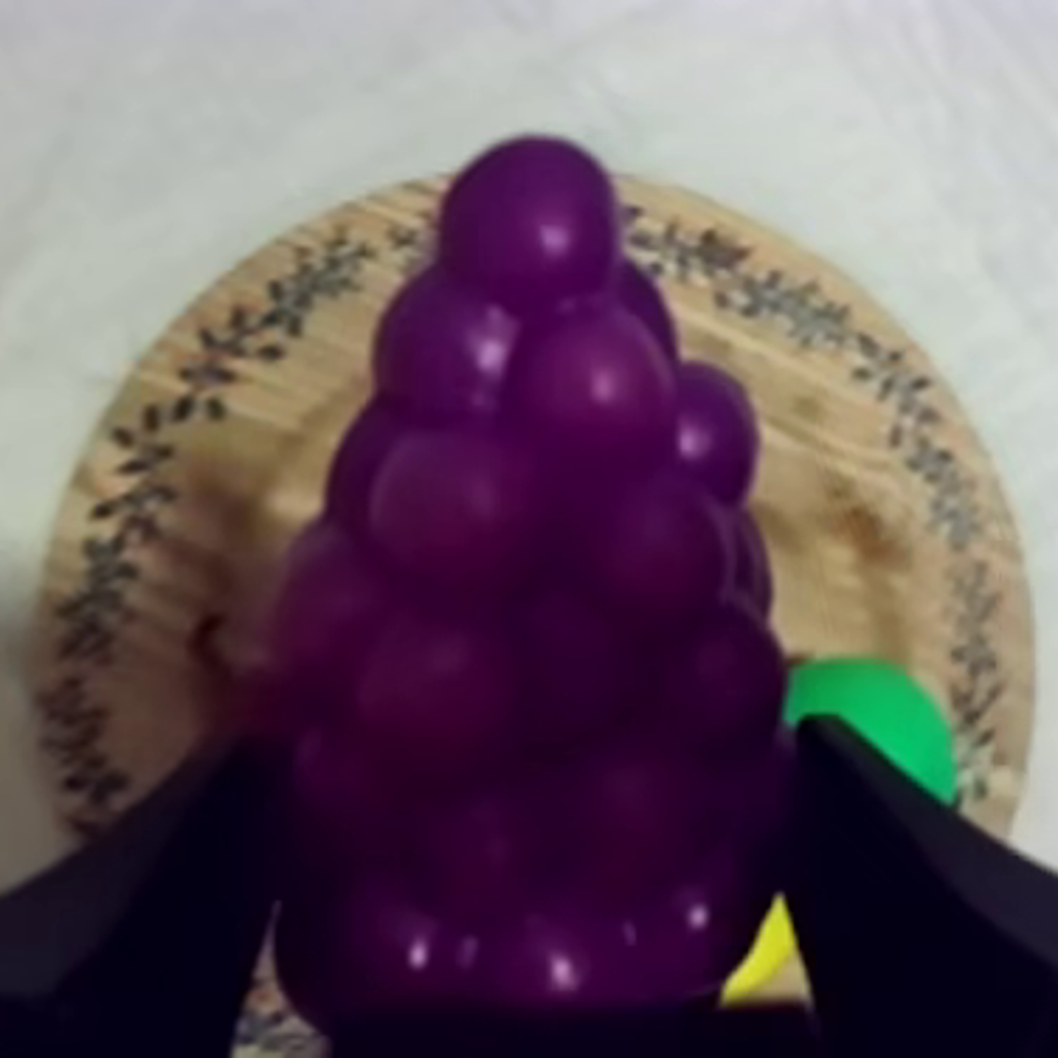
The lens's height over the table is 33.5 cm.
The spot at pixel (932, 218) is 0.0 cm above the table.
